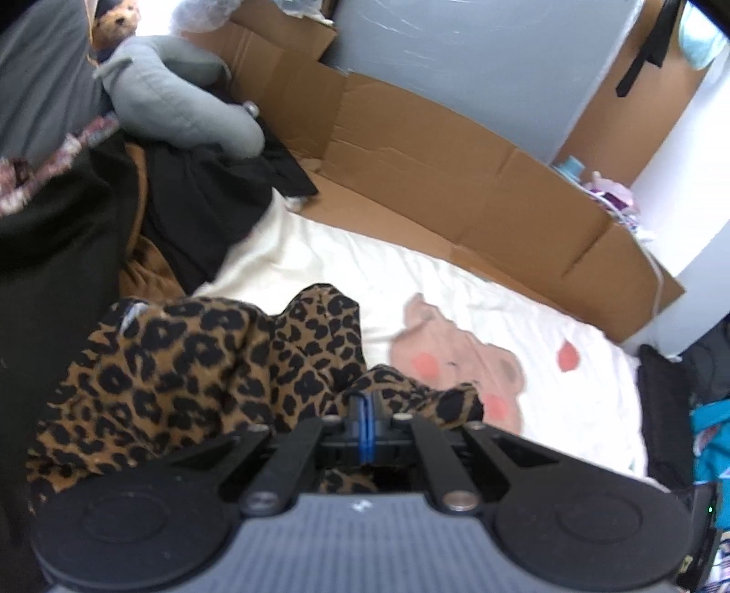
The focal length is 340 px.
farther from camera (the grey plush toy at pixel column 183, row 105 vs the flattened cardboard at pixel column 456, row 183): The flattened cardboard.
the cream bear-print sheet at pixel column 456, row 292 distance from lens: 49.8 cm.
the spot at pixel column 254, row 265 depth (from camera): 39.2 cm.
viewer distance to the spot at pixel column 232, row 147: 36.6 cm.
Euclidean the flattened cardboard at pixel column 456, row 183–the grey plush toy at pixel column 183, row 105: 44.5 cm.
